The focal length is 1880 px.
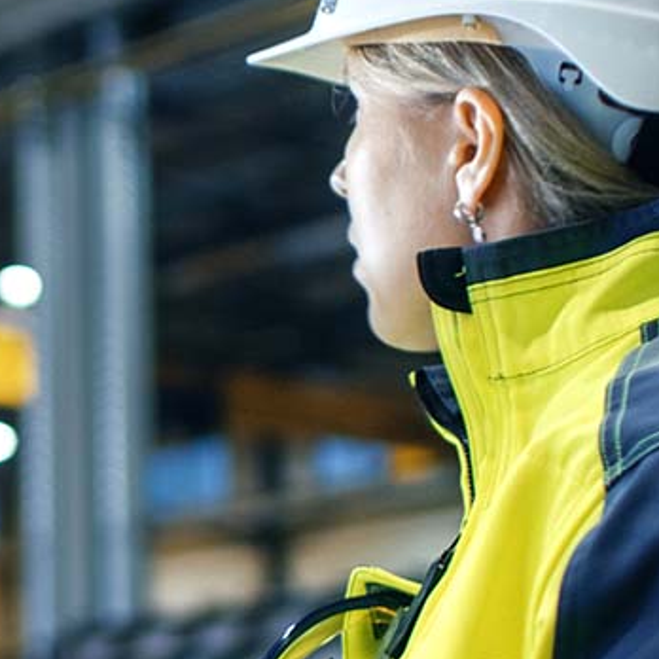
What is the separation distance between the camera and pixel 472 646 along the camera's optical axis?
3.86 ft

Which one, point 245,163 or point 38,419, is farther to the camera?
point 245,163

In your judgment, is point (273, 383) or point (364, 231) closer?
point (364, 231)

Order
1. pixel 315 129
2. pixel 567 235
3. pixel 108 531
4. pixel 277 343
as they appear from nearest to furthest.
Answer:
1. pixel 567 235
2. pixel 108 531
3. pixel 315 129
4. pixel 277 343

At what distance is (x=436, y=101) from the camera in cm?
140

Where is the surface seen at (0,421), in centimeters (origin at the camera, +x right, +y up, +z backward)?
(-274, -77, -1577)

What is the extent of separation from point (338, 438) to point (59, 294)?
34.1 ft

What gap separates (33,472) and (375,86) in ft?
17.6

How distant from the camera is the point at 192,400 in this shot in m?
16.6

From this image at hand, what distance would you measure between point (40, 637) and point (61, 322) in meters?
1.10

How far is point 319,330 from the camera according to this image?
15706 mm

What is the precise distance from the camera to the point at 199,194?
12434 millimetres

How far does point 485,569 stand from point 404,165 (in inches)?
14.3

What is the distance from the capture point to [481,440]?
52.0 inches

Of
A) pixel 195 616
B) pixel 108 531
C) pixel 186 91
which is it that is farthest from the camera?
pixel 186 91

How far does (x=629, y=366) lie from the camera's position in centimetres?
121

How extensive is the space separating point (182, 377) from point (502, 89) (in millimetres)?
15154

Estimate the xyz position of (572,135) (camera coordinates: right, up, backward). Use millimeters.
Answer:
(175, 139, -1351)

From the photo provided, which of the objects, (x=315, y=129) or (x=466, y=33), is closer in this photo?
(x=466, y=33)

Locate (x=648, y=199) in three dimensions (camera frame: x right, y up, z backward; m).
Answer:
(0.23, 0.09, -1.34)

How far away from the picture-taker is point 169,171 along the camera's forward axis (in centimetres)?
1129

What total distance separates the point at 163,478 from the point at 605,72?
1564 centimetres

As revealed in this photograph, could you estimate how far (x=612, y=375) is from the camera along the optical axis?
1209 mm
